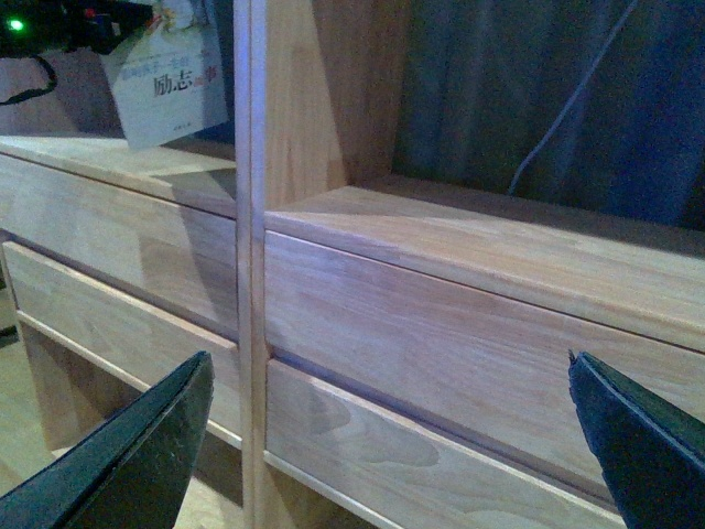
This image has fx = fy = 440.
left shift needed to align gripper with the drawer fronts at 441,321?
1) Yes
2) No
2)
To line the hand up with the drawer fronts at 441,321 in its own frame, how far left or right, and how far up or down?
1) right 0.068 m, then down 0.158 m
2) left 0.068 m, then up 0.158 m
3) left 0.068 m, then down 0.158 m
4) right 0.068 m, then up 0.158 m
1)
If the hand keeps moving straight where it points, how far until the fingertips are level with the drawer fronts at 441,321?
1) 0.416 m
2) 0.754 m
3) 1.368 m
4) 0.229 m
4)
